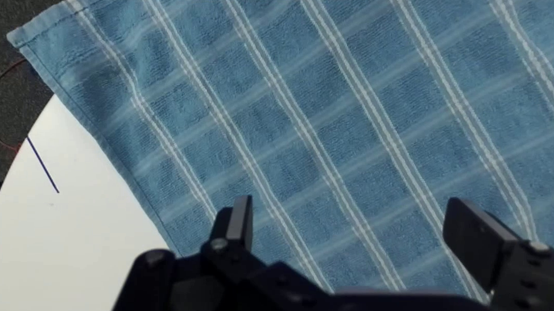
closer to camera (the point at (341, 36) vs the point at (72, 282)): The point at (341, 36)
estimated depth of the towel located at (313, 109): 0.30m
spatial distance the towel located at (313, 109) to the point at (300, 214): 0.09m
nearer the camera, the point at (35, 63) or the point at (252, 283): The point at (252, 283)
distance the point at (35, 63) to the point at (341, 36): 0.26m
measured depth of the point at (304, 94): 0.30m
